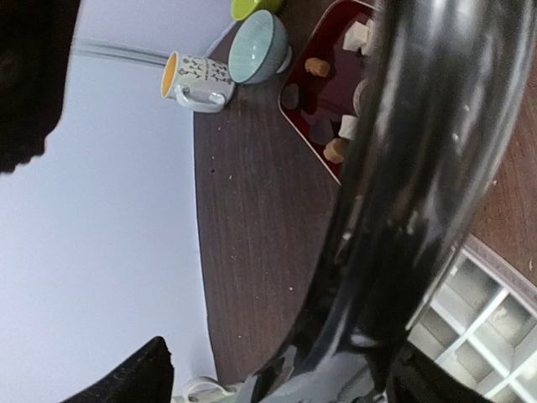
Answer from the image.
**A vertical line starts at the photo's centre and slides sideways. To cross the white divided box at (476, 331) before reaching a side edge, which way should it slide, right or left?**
right

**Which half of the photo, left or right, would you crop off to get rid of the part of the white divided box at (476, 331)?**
right

